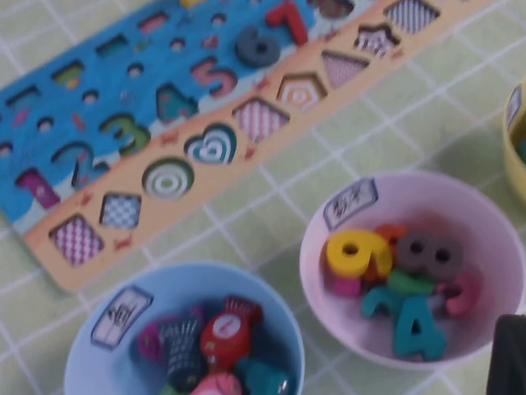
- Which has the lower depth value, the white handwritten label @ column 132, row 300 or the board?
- the white handwritten label
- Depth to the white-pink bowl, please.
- 361 mm
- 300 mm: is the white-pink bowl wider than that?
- no
